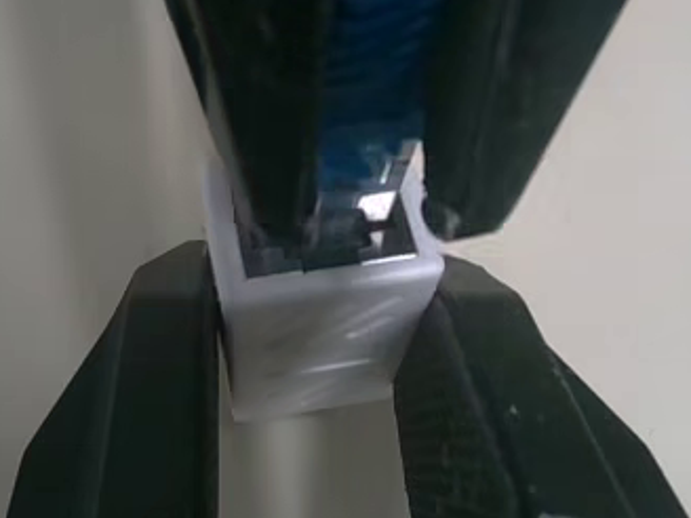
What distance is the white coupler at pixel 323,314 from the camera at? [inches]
3.2
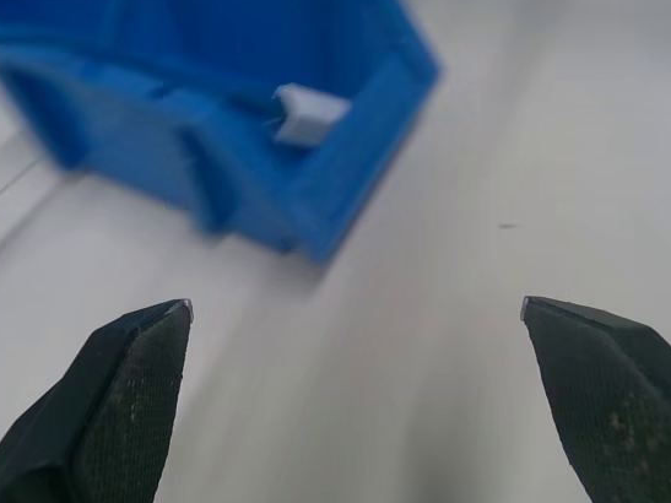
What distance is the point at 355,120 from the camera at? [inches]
7.8
